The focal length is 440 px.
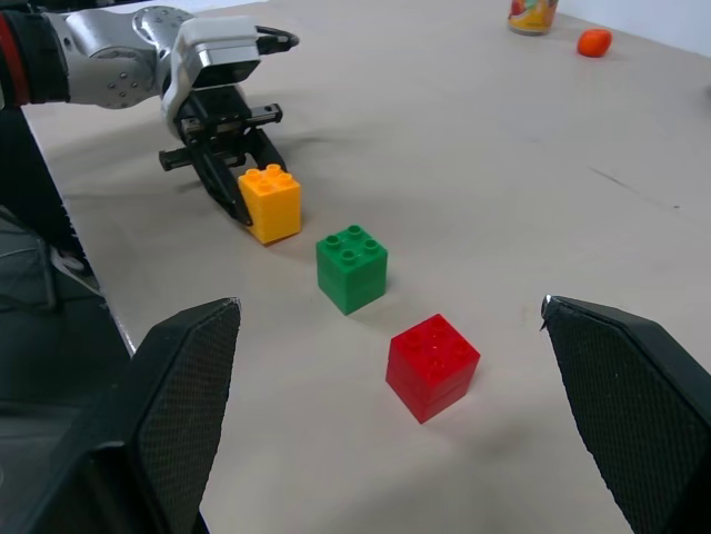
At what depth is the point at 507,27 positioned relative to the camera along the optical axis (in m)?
0.665

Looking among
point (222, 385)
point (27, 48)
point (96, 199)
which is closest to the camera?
point (222, 385)

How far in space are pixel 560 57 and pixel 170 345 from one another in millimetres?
662

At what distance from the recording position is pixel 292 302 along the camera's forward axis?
27.1 centimetres

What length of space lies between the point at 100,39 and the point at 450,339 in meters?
0.295

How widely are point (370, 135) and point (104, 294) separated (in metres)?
0.262

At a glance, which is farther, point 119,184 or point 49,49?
point 119,184

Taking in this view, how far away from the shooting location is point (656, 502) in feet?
0.216

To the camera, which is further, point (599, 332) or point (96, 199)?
point (96, 199)

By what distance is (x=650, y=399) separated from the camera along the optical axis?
6.7cm

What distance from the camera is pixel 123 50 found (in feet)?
0.975

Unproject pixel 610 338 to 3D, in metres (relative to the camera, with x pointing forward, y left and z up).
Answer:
(0.076, -0.045, -0.012)

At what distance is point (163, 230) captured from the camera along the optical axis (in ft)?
1.039

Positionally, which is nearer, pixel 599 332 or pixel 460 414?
pixel 599 332

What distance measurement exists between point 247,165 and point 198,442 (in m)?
0.322

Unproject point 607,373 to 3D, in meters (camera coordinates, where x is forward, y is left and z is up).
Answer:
(0.078, -0.045, -0.019)

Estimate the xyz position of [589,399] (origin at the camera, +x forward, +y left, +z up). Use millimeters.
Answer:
(83, -45, -25)

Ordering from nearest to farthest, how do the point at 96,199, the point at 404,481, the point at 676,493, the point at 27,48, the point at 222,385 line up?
1. the point at 676,493
2. the point at 222,385
3. the point at 404,481
4. the point at 27,48
5. the point at 96,199

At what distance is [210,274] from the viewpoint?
0.287 m

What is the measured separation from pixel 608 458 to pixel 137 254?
0.297 metres

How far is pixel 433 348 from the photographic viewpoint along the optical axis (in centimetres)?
20.4

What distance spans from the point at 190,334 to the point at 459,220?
27.7 centimetres

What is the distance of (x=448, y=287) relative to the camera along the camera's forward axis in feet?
0.916
